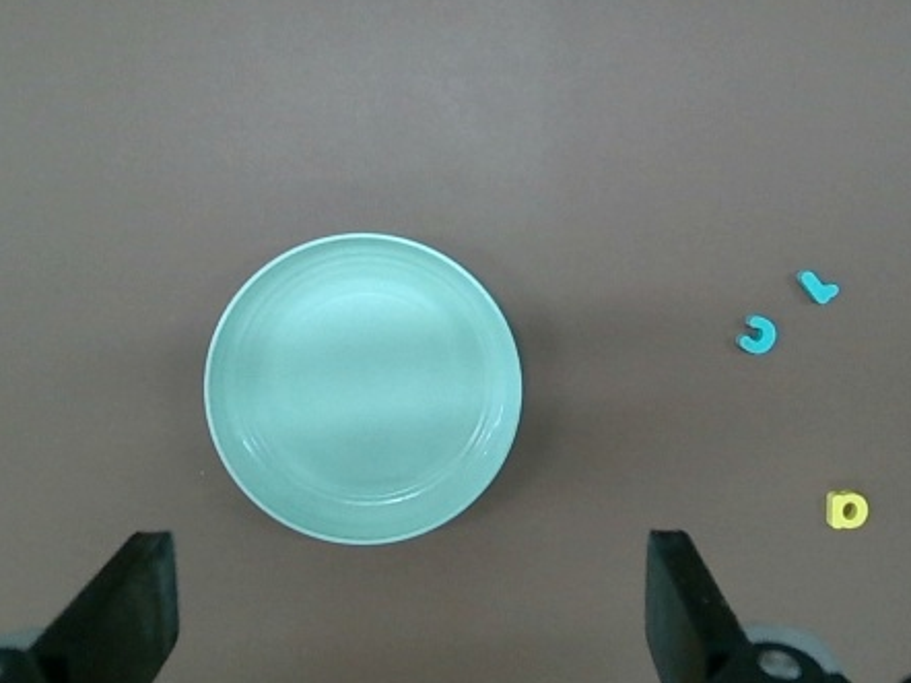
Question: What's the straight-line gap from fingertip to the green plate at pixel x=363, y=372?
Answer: 36.1 cm

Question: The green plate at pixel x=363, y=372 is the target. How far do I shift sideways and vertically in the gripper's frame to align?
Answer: left 5.6 cm and down 5.1 cm

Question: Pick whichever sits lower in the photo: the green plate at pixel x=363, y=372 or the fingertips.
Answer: the fingertips

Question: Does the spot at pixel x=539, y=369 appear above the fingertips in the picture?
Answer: yes

